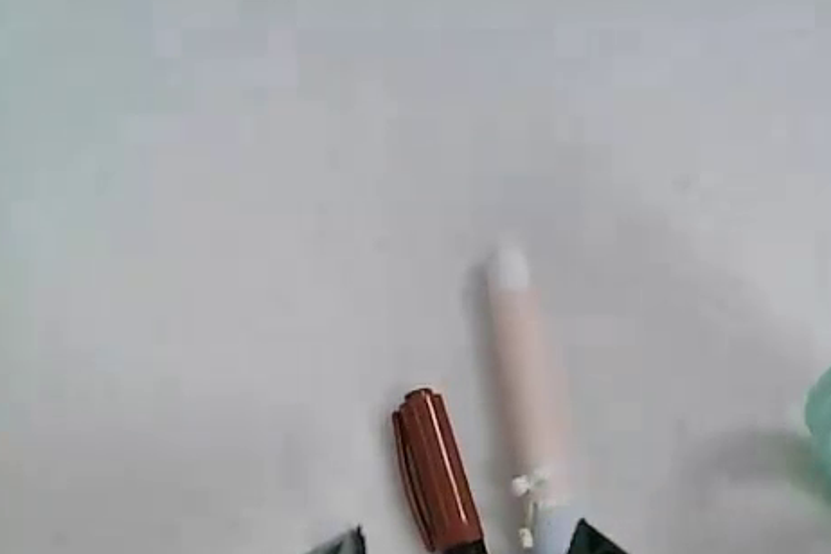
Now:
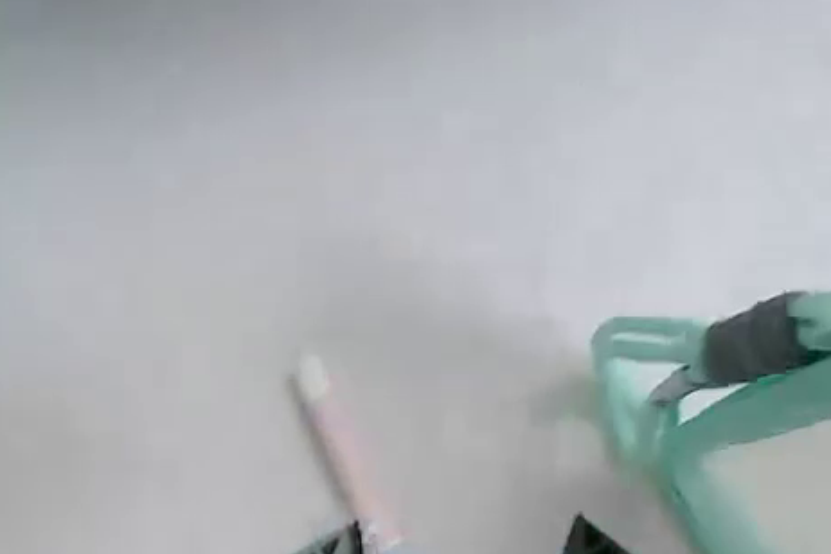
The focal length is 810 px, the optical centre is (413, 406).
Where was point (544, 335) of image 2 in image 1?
[822, 302]
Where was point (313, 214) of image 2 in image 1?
[561, 87]
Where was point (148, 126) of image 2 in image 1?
out of view
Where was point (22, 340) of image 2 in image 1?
[164, 129]
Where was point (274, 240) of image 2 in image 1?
[505, 101]
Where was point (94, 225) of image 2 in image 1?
[292, 27]
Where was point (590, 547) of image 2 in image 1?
on the gripper
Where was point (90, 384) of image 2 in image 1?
[233, 202]
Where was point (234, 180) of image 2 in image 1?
[474, 24]
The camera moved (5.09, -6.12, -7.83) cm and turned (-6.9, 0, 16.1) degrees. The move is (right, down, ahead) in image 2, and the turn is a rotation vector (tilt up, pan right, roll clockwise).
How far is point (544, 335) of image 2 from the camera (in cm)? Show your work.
In image 1: (822, 302)
Lens distortion: small
Corrected for the turn = (822, 302) rotated by (6.9, 0, -16.1) degrees = (775, 88)
Shift in y = 88 − 335 = -247 px
Pixels from centre = 88 − 406 = -318 px
Depth = (focal length × move down − pixels from centre × move ahead) ÷ shift = (810 × (-6.12) − (-318) × (-7.83)) ÷ (-247) = (-4957.2 − 2489.94) ÷ (-247) = -7447.14 ÷ (-247) = 30.2 cm
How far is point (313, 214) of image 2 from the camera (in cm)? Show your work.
In image 1: (561, 87)
Lens distortion: small
Corrected for the turn = (561, 87) rotated by (6.9, 0, -16.1) degrees = (456, -62)
Shift in y = -62 − 214 = -276 px
Pixels from centre = -62 − 406 = -468 px
Depth = (focal length × move down − pixels from centre × move ahead) ÷ shift = (810 × (-6.12) − (-468) × (-7.83)) ÷ (-276) = (-4957.2 − 3664.44) ÷ (-276) = -8621.64 ÷ (-276) = 31.2 cm
